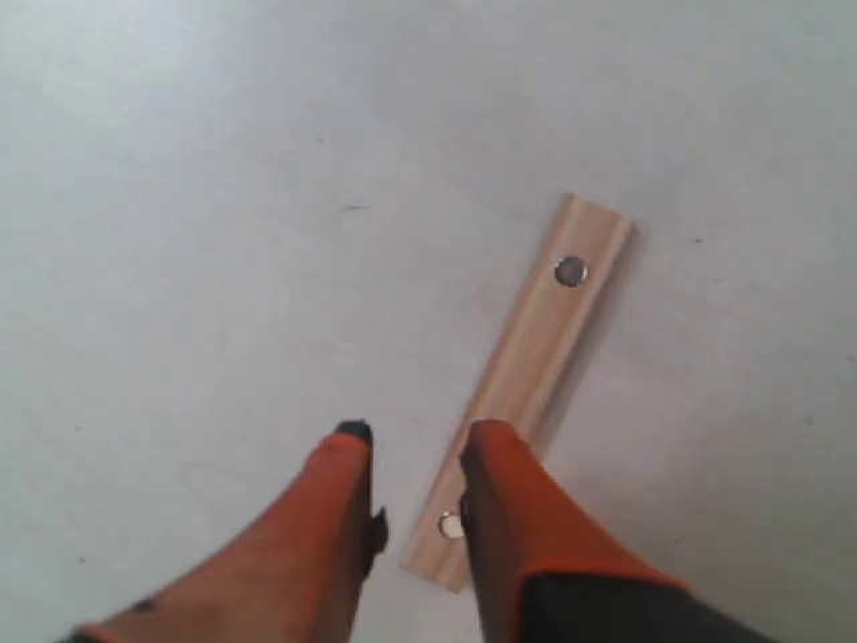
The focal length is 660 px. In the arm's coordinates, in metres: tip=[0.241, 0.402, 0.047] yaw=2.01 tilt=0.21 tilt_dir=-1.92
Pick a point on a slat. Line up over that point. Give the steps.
Slat: at (533, 348)
Where the gripper would land: (453, 373)
Offset right in the picture ≈ 0.021 m
Offset up in the picture ≈ 0.009 m
Picture right, in the arm's axes = (cos(yaw), sin(yaw)) = (cos(2.01), sin(2.01)) = (-0.425, 0.905)
Picture up, in the arm's axes = (-sin(yaw), cos(yaw)) = (-0.905, -0.425)
Move = offset right · picture right + offset up · picture up = 0.021 · (-0.425, 0.905) + 0.009 · (-0.905, -0.425) = (-0.017, 0.015) m
Target = tip + move = (0.241, 0.402) + (-0.017, 0.015) = (0.224, 0.417) m
Distance to move = √((-0.017)² + 0.015²) = 0.023 m
Lined up already (within 0.02 m)? 0.023 ≥ 0.02, so no
